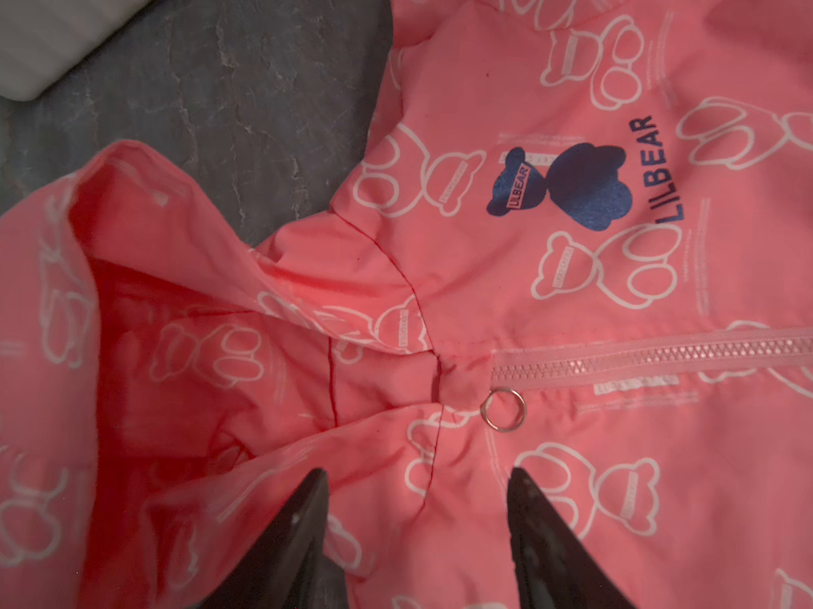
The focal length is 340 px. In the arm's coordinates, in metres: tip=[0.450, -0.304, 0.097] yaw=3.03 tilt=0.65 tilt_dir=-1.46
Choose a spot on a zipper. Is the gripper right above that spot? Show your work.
Zipper: at (737, 349)
Where the gripper would land: (435, 437)
Error right in the picture ~ 0.133 m
Error up in the picture ~ 0.037 m
Picture right, in the arm's axes = (cos(yaw), sin(yaw)) = (cos(3.03), sin(3.03)) = (-0.994, 0.111)
Picture up, in the arm's axes = (-sin(yaw), cos(yaw)) = (-0.111, -0.994)
Move = error right * picture right + error up * picture up = 0.133 * (-0.994, 0.111) + 0.037 * (-0.111, -0.994) = (-0.136, -0.022) m
New position = tip + move = (0.450, -0.304) + (-0.136, -0.022) = (0.314, -0.326) m
Length of the move = sqrt((-0.136)**2 + (-0.022)**2) = 0.138 m
Lined up (within 0.02 m)? 0.138 >= 0.02, so no
